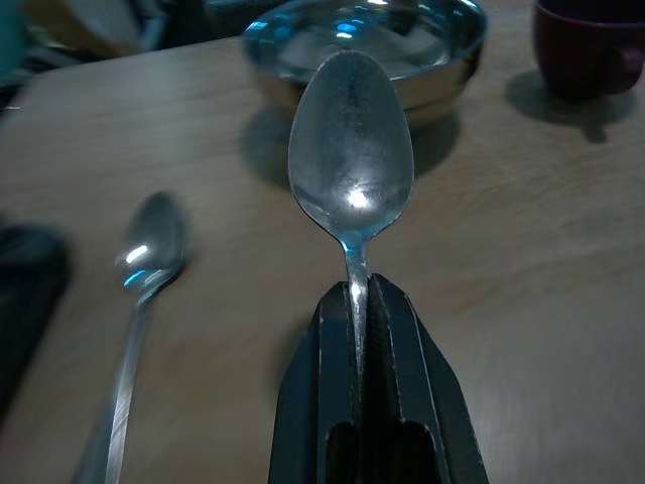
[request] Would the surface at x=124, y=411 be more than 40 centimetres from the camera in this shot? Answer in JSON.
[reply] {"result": false}
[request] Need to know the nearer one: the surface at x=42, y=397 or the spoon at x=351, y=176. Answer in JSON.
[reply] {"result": "spoon at x=351, y=176"}
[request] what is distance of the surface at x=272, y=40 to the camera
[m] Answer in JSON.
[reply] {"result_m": 0.303}
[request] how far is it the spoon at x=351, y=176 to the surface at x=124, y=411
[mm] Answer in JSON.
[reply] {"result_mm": 149}
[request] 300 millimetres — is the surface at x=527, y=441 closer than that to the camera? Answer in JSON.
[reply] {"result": true}
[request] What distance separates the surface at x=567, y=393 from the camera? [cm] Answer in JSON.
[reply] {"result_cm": 17.2}
